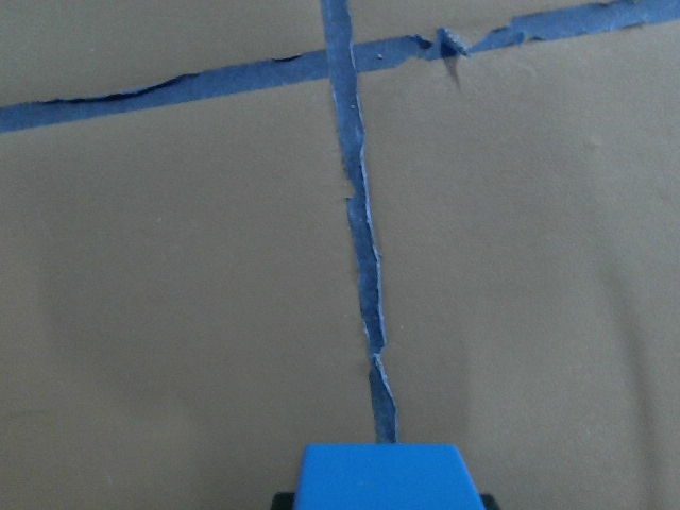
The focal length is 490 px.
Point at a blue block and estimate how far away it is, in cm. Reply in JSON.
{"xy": [343, 477], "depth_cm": 13.2}
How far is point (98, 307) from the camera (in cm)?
18.7
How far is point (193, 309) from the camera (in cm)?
18.3
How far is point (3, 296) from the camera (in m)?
0.19
